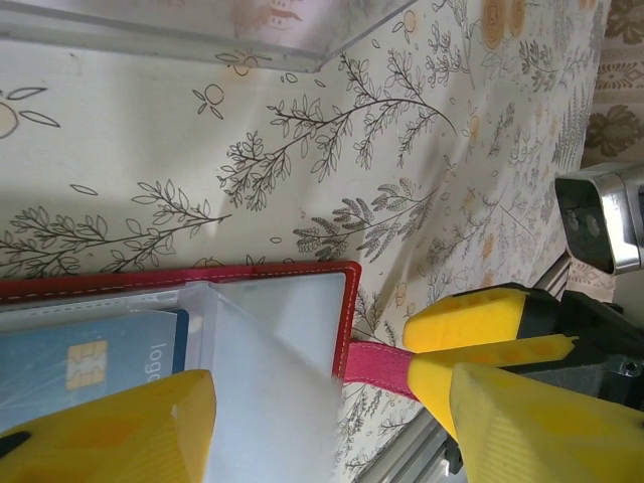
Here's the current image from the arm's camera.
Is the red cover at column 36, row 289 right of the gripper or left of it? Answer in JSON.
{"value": "left"}

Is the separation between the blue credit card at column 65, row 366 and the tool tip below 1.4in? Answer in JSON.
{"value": false}

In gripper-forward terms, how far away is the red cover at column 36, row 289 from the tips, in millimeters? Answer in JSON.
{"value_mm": 6}

